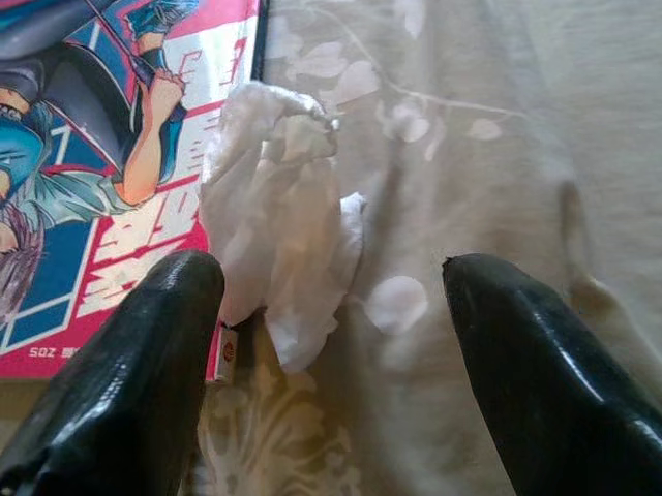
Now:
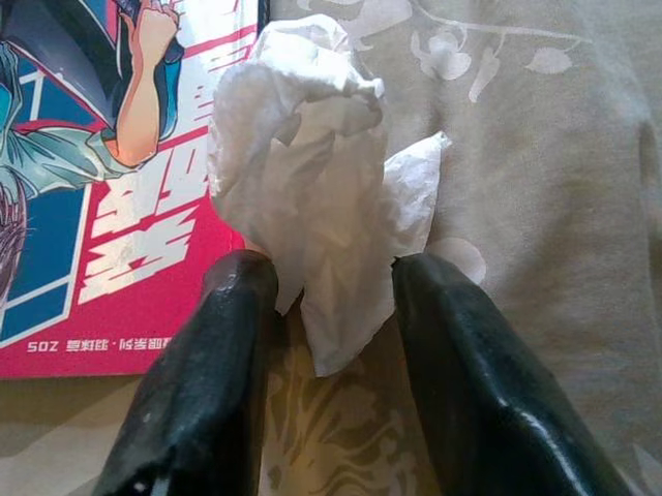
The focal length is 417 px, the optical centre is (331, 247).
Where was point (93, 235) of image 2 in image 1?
[95, 260]
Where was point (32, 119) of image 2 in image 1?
[57, 164]
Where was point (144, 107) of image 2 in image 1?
[148, 156]
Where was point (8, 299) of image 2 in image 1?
[19, 311]
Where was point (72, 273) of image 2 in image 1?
[74, 291]
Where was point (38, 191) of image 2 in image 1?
[55, 222]
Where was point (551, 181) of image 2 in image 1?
[486, 230]
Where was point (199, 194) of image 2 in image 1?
[186, 230]
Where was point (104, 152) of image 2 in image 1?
[112, 192]
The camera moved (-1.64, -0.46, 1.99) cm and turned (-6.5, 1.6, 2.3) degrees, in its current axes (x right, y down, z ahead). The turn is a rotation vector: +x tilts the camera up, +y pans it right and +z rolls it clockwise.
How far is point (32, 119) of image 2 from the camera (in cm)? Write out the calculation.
Same point in image 1: (57, 164)
Lens distortion: small
With the camera's turn undone = (57, 164) rotated by (6.5, -1.6, -2.3) degrees = (28, 123)
Shift in x = 28 − 32 = -4 px, too small to triangulate
Depth by eye ≈ 13.0 cm
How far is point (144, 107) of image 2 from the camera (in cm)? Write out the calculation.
Same point in image 1: (148, 156)
Lens distortion: small
With the camera's turn undone = (148, 156) rotated by (6.5, -1.6, -2.3) degrees = (123, 112)
Shift in x = 123 − 144 = -21 px
Pixels from centre = 123 − 331 = -208 px
Depth = (focal length × move right − pixels from centre × move ahead) / shift = (417 × (-1.64) − (-208) × 1.99) / (-21) = (-683.88 − (-413.92)) / (-21) = -269.96 / (-21) = 12.9 cm
